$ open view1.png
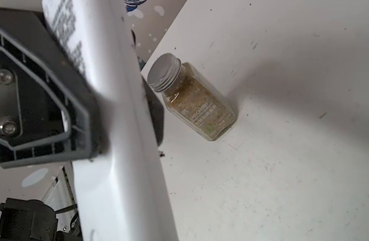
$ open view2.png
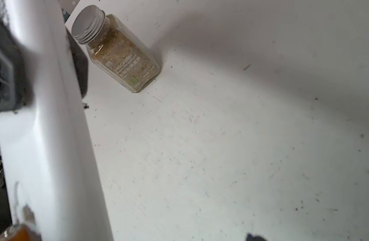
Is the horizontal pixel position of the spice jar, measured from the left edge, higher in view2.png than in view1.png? no
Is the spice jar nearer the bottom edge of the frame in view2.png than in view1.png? no
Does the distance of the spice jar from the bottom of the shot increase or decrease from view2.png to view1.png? decrease
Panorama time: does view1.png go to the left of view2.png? yes
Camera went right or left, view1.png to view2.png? right
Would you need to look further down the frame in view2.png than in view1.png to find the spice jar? no
